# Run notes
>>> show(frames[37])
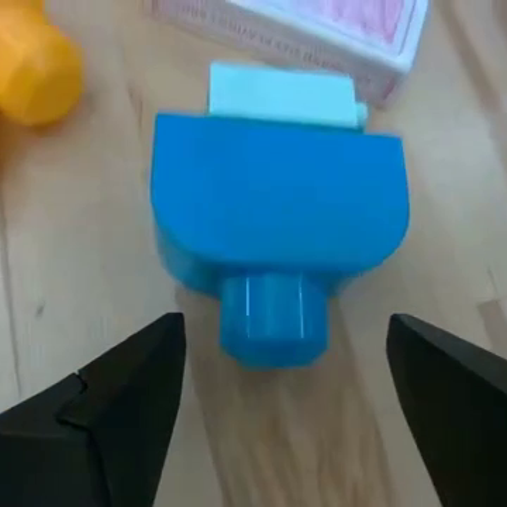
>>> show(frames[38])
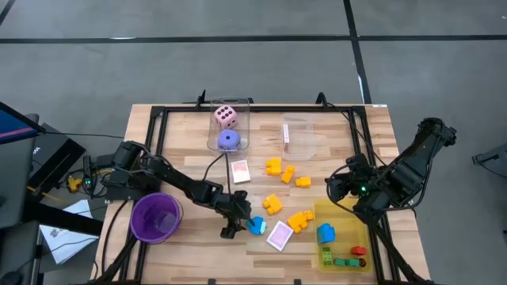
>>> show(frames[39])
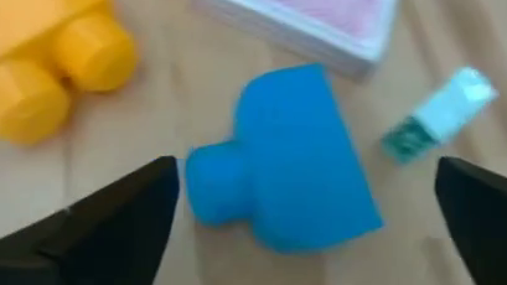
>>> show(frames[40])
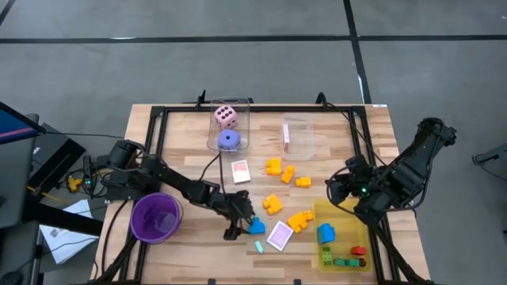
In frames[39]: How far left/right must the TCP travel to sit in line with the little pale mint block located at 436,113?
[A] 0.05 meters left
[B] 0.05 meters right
B
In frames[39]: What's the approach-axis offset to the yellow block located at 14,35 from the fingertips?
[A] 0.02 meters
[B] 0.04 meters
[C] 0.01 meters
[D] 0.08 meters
B
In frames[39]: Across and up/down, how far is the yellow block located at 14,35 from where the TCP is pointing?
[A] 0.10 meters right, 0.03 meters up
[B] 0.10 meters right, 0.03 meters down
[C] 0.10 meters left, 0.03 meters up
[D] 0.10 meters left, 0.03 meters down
C
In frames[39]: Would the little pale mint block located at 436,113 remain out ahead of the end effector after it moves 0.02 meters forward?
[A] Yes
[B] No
A
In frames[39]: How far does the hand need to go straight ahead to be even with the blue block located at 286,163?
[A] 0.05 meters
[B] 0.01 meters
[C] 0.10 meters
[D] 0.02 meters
D
